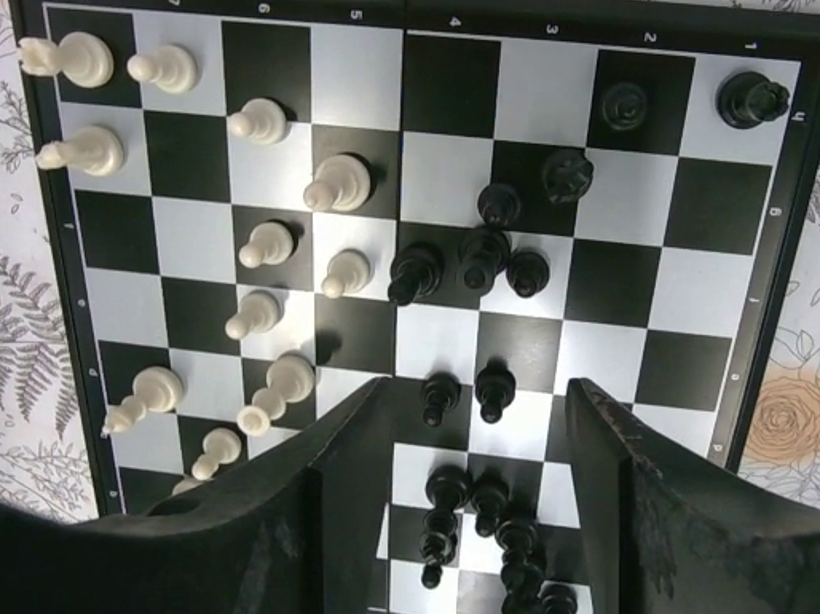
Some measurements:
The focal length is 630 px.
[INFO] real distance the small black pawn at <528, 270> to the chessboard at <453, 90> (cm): 7
